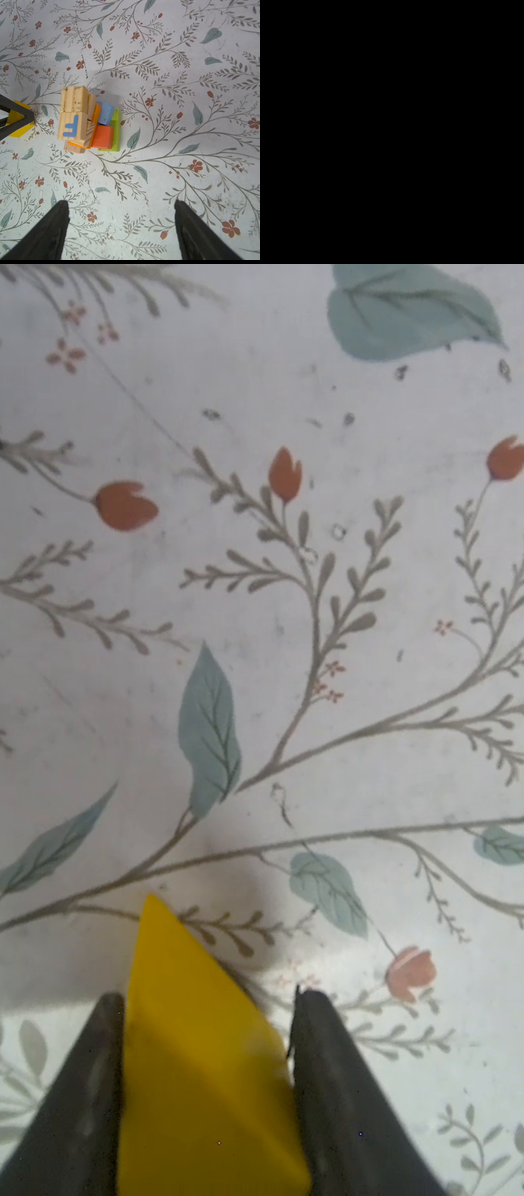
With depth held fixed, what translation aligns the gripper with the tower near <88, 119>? 40 millimetres to the left / 11 millimetres up
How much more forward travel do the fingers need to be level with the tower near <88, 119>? Approximately 110 millimetres
